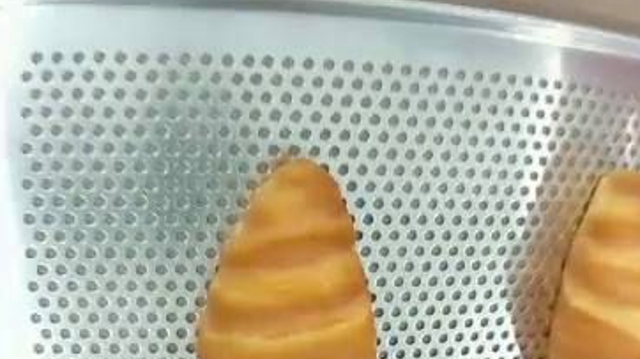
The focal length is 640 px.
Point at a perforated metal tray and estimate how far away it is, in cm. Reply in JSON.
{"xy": [117, 114], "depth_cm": 23.6}
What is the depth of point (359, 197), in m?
0.262
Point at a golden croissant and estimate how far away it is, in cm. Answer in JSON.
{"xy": [285, 329], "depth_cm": 22.4}
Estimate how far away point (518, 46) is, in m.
0.257
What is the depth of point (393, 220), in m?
0.267
